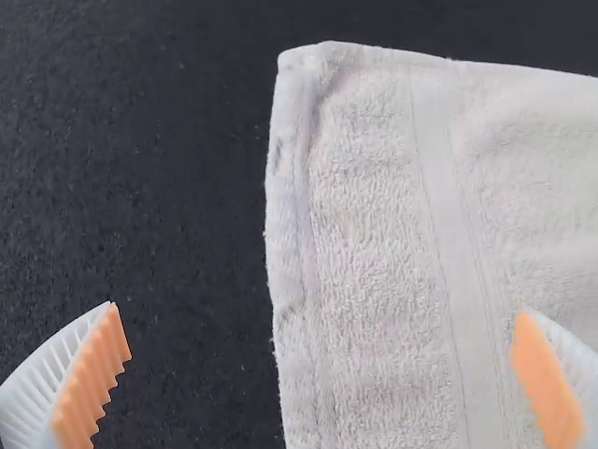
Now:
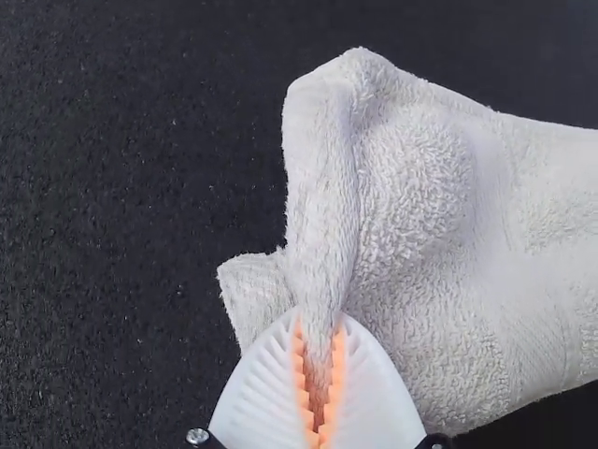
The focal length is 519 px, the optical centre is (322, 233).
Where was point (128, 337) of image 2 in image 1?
out of view
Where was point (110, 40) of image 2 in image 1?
[176, 257]
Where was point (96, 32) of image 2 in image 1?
[161, 242]
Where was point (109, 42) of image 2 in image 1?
[175, 259]
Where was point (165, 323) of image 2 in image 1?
out of view
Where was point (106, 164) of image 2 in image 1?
[179, 398]
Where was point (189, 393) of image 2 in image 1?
out of view
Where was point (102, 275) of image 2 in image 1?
out of view
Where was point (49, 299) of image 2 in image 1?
out of view
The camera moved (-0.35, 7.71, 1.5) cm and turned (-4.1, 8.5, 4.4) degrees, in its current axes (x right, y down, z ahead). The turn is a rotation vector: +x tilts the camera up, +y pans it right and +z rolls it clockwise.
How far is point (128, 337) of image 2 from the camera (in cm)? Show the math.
In image 1: out of view, so can't triangulate
Estimated depth ≈ 14.2 cm
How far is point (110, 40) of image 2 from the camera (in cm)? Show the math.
In image 1: (176, 257)
Lens distortion: too large to triangulate
Estimated depth ≈ 17.4 cm
